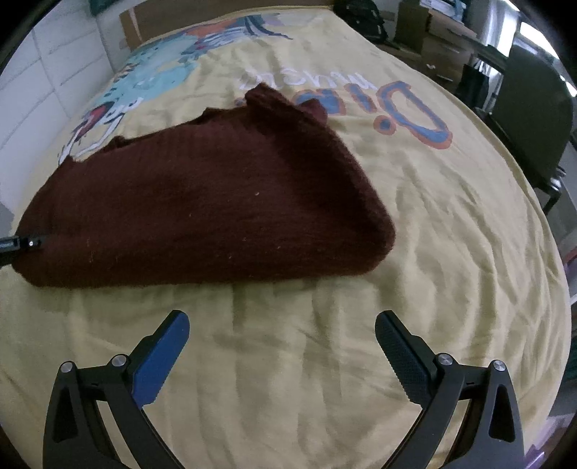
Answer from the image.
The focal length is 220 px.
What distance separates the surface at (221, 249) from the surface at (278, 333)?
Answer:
7.5 cm
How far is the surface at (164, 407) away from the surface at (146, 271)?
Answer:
11.8 cm
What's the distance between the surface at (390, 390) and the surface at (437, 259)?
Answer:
12.0 cm
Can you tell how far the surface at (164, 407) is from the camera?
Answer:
13.1 cm
